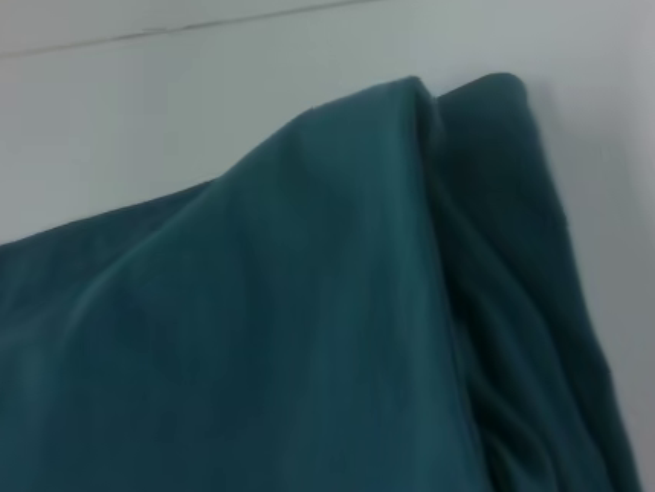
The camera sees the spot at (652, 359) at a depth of 24.3 cm.
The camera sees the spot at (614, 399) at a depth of 23.7 cm.
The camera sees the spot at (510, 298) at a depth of 24.4 cm.
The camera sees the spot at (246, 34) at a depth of 34.6 cm.
